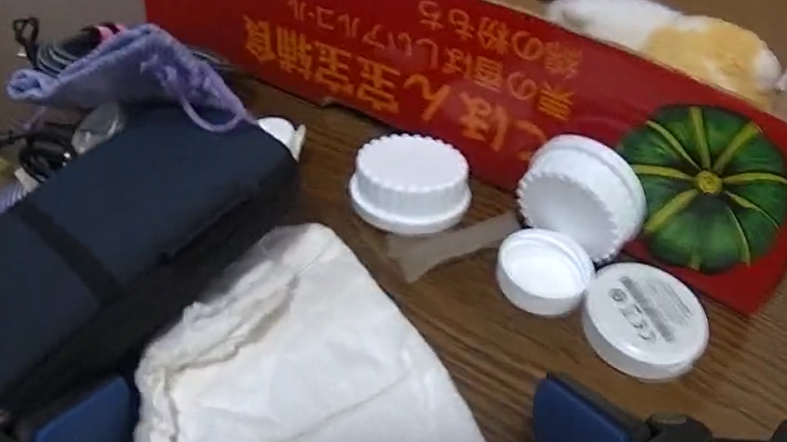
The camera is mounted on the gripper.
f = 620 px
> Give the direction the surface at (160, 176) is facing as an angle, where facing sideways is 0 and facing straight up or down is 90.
Around 84°
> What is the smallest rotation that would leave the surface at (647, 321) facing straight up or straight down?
Around 2°
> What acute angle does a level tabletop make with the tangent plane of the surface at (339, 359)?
Around 11°
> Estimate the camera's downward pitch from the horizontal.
Around 40°
